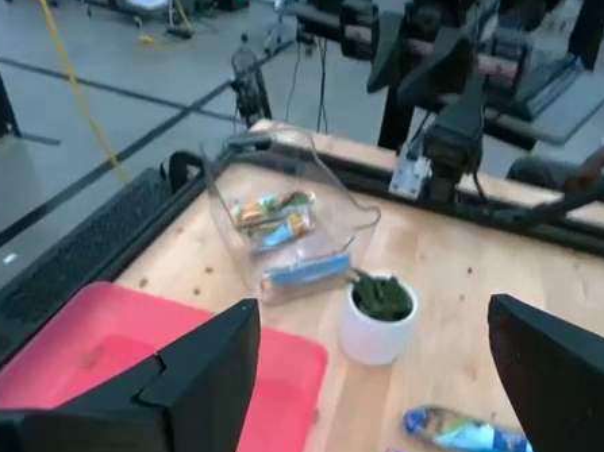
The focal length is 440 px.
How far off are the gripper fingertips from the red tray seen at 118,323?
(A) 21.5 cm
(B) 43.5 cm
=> (B) 43.5 cm
